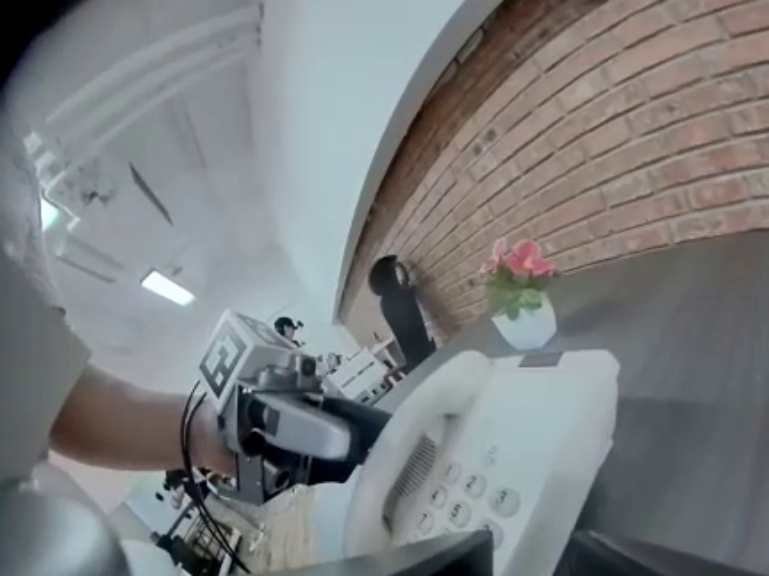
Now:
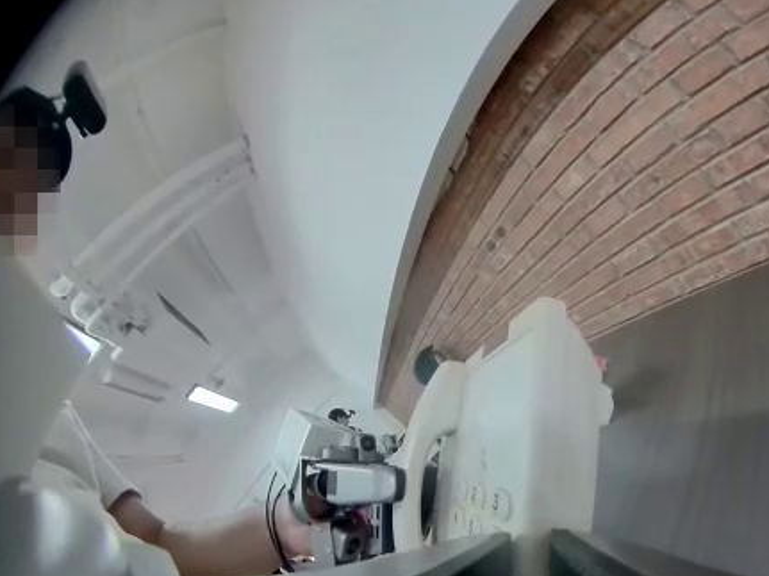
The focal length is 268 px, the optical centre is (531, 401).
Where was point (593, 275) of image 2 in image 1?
[577, 201]
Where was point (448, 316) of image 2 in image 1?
[418, 225]
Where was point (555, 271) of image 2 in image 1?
[538, 189]
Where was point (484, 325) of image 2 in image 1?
[453, 241]
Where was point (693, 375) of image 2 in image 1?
[655, 308]
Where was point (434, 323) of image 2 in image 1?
[402, 232]
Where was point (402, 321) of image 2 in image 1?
[371, 226]
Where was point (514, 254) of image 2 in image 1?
[499, 162]
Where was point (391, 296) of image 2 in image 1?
[361, 191]
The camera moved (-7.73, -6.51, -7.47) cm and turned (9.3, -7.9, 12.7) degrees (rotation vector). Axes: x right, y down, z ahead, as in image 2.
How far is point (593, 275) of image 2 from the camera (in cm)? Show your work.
Same point in image 1: (577, 201)
Lens distortion: too large to triangulate
Depth ≈ 70.2 cm
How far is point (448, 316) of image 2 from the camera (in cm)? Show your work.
Same point in image 1: (418, 225)
Lens distortion: too large to triangulate
Depth ≈ 124.0 cm
